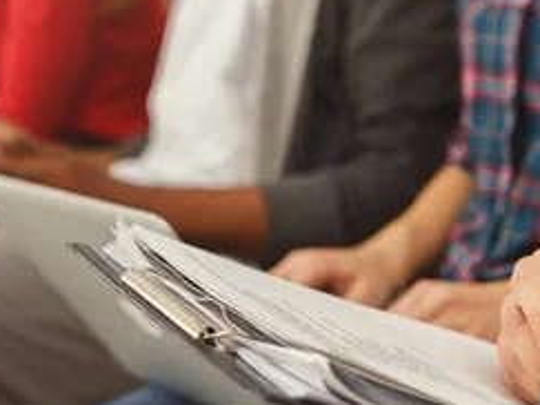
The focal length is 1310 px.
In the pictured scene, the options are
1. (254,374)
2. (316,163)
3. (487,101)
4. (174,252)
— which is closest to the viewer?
(254,374)

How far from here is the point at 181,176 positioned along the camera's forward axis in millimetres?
1243

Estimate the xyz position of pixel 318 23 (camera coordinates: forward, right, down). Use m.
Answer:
(1.17, 0.04, -0.16)

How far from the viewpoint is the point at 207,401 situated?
927 mm

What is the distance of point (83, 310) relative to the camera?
0.97 metres

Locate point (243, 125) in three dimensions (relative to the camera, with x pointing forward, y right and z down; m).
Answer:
(1.22, -0.02, -0.07)

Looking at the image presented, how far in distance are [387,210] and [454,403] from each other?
69cm

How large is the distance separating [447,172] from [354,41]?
14cm

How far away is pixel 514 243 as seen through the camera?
961mm

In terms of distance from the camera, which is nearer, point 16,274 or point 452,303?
point 452,303

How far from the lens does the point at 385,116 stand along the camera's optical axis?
1.12 metres

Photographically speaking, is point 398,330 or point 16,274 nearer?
point 398,330

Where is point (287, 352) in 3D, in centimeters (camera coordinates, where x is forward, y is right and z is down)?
(42, 1, 5)

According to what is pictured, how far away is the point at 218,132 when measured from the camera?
123 centimetres

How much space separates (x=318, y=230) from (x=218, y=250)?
0.08m

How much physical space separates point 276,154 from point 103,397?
0.89 feet

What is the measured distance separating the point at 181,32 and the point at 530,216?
47cm

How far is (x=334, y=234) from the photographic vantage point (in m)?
1.09

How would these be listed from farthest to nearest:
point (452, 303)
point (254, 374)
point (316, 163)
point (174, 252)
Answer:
point (316, 163) → point (452, 303) → point (174, 252) → point (254, 374)

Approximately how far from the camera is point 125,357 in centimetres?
99

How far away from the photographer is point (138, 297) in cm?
48

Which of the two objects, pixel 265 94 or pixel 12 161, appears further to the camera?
pixel 265 94

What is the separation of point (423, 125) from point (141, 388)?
33cm
